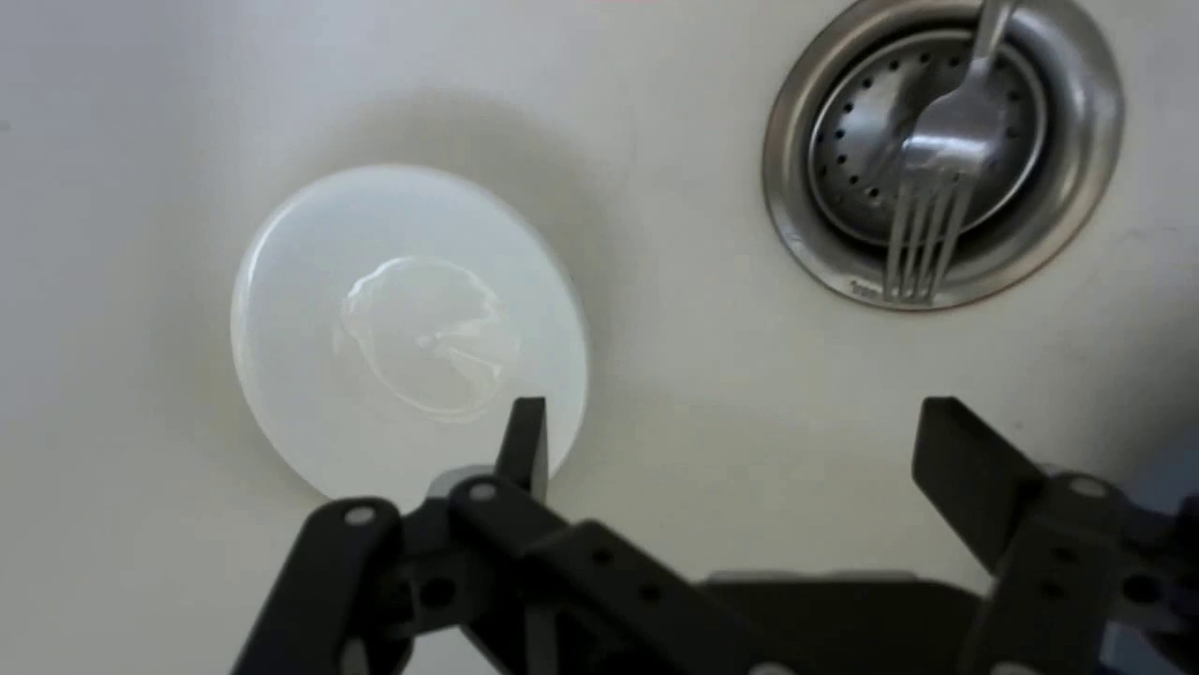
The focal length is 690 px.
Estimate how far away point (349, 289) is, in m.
0.282
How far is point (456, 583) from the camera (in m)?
0.114
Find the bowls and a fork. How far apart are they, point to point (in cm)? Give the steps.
Bowls: at (402, 329), depth ~ 28.6 cm
Fork: at (946, 141), depth ~ 24.3 cm
Difference across the image ~ 21.5 cm
Depth difference = 28.6 - 24.3 = 4.3 cm
Total distance = sqrt(difference across the image**2 + depth difference**2) = sqrt(21.5**2 + 4.3**2) = 21.9 cm
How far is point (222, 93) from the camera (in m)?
0.267
